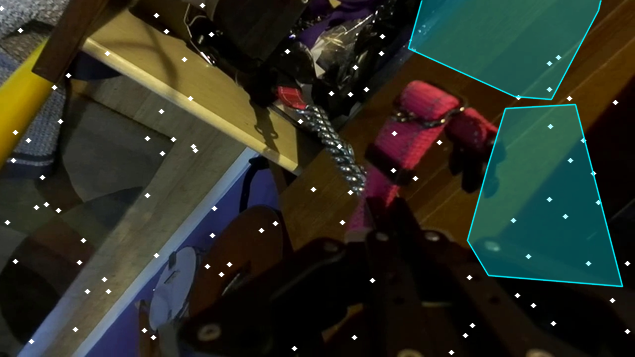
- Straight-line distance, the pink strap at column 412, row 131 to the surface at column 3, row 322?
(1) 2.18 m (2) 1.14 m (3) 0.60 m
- 1
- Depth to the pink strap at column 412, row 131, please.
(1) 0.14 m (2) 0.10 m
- 1
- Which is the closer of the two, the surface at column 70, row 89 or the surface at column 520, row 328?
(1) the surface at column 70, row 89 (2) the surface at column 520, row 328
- 2
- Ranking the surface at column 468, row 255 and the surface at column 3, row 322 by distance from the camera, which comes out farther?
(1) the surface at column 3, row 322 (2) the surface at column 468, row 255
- 1
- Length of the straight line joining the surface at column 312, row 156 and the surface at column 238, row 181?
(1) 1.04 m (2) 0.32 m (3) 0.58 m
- 1
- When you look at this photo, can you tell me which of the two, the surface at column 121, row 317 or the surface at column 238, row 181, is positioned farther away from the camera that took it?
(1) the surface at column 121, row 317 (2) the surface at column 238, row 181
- 1
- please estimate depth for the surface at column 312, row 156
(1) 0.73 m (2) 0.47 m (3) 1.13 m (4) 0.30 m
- 2
